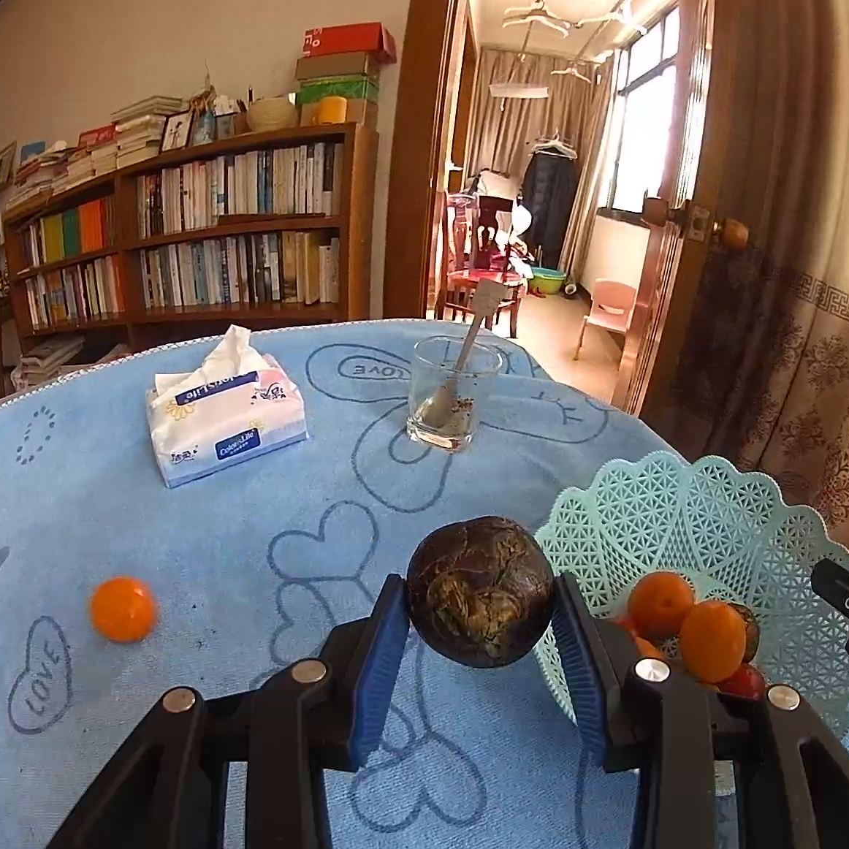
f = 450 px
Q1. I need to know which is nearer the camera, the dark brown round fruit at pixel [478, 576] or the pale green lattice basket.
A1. dark brown round fruit

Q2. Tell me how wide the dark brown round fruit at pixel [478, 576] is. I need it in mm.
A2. 36

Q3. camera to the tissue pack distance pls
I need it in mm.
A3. 287

